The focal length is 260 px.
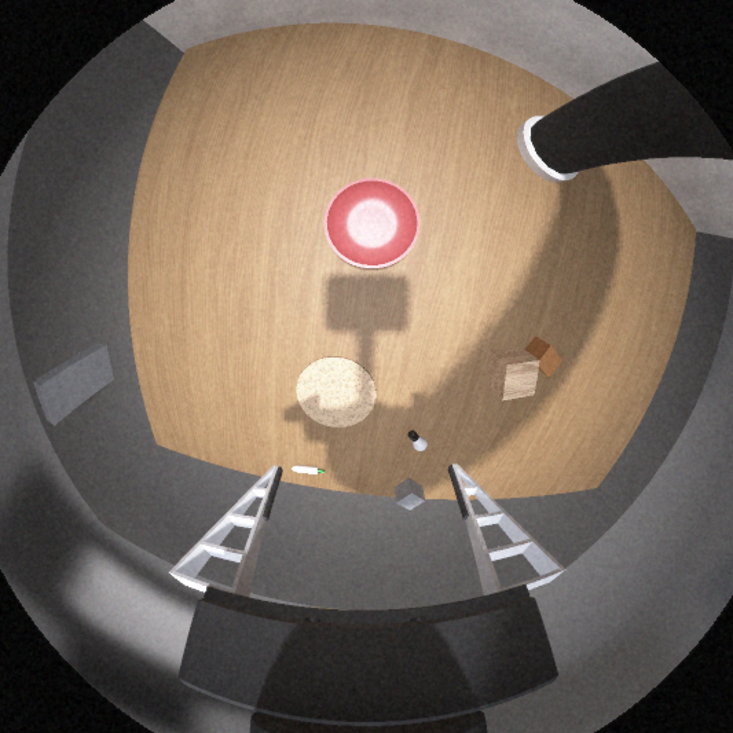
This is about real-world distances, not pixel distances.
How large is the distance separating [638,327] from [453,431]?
0.392 m

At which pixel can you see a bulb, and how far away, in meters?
[417,440], 0.334 meters

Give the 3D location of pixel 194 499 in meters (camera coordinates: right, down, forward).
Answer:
(-1.500, 1.139, 1.729)

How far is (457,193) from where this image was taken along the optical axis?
8.97 inches

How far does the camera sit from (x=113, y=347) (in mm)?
1178

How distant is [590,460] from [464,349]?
0.434m

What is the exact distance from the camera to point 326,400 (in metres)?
0.323

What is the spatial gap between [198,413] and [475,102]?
56.1 cm

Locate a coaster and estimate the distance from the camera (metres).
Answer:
[336,391], 0.318 metres

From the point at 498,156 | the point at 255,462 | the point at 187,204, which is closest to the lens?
the point at 498,156

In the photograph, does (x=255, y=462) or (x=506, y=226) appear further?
(x=255, y=462)

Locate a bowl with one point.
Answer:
(372, 223)

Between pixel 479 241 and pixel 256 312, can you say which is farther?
pixel 256 312

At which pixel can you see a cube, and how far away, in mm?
(513, 373), 261 mm

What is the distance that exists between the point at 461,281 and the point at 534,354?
0.129 metres

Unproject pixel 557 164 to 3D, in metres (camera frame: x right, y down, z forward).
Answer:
(0.205, -0.223, 0.170)

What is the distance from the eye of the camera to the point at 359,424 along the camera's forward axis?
13.47 inches

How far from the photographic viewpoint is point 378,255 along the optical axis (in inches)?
9.89

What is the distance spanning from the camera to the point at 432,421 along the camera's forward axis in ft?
1.117

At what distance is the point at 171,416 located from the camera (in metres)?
0.345

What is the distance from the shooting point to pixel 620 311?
268mm

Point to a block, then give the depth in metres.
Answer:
(545, 355), 0.261 metres

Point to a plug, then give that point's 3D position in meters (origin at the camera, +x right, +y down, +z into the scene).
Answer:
(307,469), at (-0.089, 0.154, 0.366)
